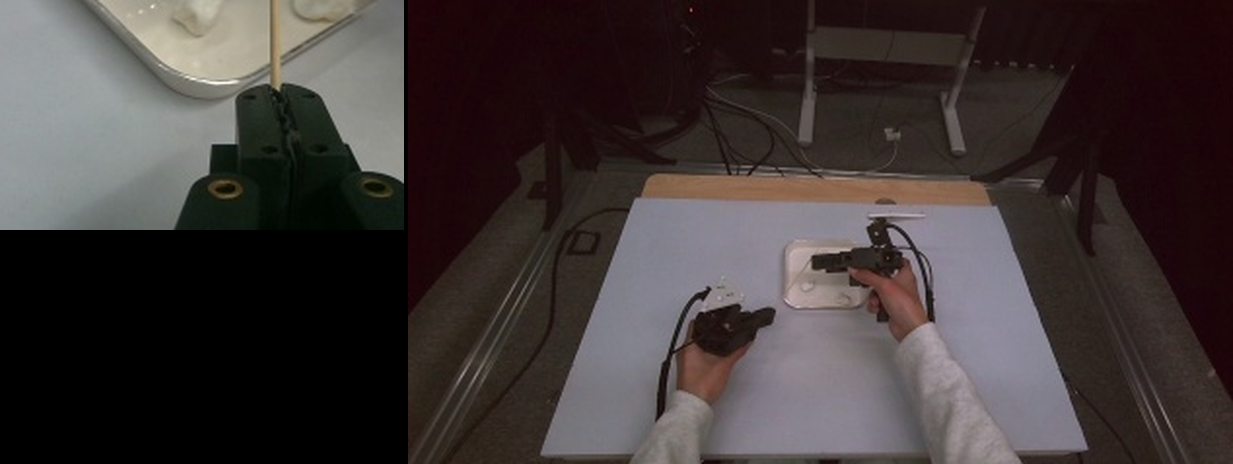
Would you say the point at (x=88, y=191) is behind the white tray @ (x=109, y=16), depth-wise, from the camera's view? nope
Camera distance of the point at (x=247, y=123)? ~8.9 centimetres
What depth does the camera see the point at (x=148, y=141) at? ~16.9 centimetres
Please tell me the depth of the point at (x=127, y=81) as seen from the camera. ~18.6 centimetres
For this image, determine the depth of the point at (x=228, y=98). ~18.8 centimetres
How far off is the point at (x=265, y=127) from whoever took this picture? ~8.7 centimetres
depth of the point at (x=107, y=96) ~17.9 centimetres
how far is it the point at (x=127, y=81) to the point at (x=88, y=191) ~5.4 centimetres
